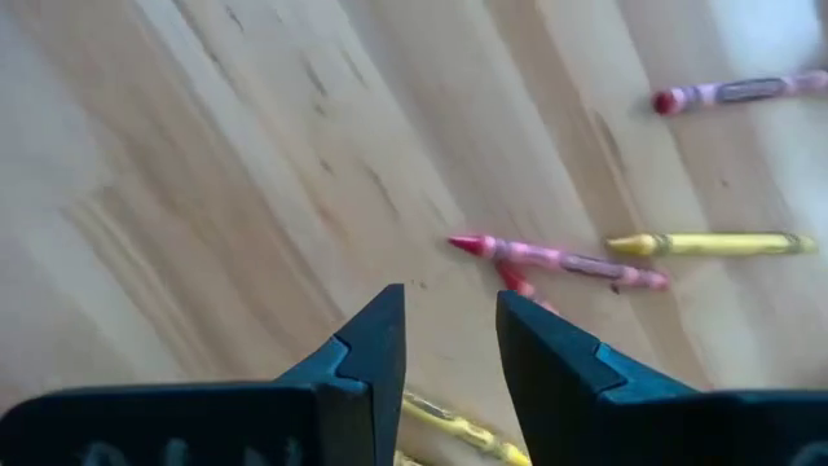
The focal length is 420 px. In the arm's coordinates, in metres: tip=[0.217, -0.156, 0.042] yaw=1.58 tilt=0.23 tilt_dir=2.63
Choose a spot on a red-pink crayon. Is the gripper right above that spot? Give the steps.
Red-pink crayon: at (487, 246)
Spot straight below the gripper: (432, 259)
Offset right in the image ≈ 0.021 m
Offset up in the image ≈ 0.005 m
Image right, in the arm's axes = (cos(yaw), sin(yaw)) = (cos(1.58), sin(1.58)) = (-0.009, 1.000)
Image up, in the arm's axes = (-sin(yaw), cos(yaw)) = (-1.000, -0.009)
Move = offset right * image right + offset up * image up = 0.021 * (-0.009, 1.000) + 0.005 * (-1.000, -0.009) = (-0.005, 0.021) m
Goal = tip + move = (0.217, -0.156) + (-0.005, 0.021) = (0.212, -0.135) m
Length of the move = sqrt((-0.005)^2 + 0.021^2) = 0.022 m
Lined up (within 0.02 m)? 0.022 >= 0.02, so no
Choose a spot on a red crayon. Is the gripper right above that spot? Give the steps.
Red crayon: at (510, 273)
Spot straight below the gripper: (432, 259)
Offset right in the image ≈ 0.031 m
Offset up in the image ≈ -0.006 m
Image right, in the arm's axes = (cos(yaw), sin(yaw)) = (cos(1.58), sin(1.58)) = (-0.009, 1.000)
Image up, in the arm's axes = (-sin(yaw), cos(yaw)) = (-1.000, -0.009)
Move = offset right * image right + offset up * image up = 0.031 * (-0.009, 1.000) + (-0.006) * (-1.000, -0.009) = (0.006, 0.031) m
Goal = tip + move = (0.217, -0.156) + (0.006, 0.031) = (0.223, -0.125) m
Length of the move = sqrt(0.006^2 + 0.031^2) = 0.032 m
Lined up (within 0.02 m)? 0.032 >= 0.02, so no
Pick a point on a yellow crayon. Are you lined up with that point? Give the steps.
Yellow crayon: at (694, 244)
Spot straight below the gripper: (432, 259)
Offset right in the image ≈ 0.110 m
Offset up in the image ≈ 0.004 m
Image right, in the arm's axes = (cos(yaw), sin(yaw)) = (cos(1.58), sin(1.58)) = (-0.009, 1.000)
Image up, in the arm's axes = (-sin(yaw), cos(yaw)) = (-1.000, -0.009)
Move = offset right * image right + offset up * image up = 0.110 * (-0.009, 1.000) + 0.004 * (-1.000, -0.009) = (-0.005, 0.110) m
Goal = tip + move = (0.217, -0.156) + (-0.005, 0.110) = (0.212, -0.046) m
Length of the move = sqrt((-0.005)^2 + 0.110^2) = 0.110 m
Lined up (within 0.02 m)? 0.110 >= 0.02, so no
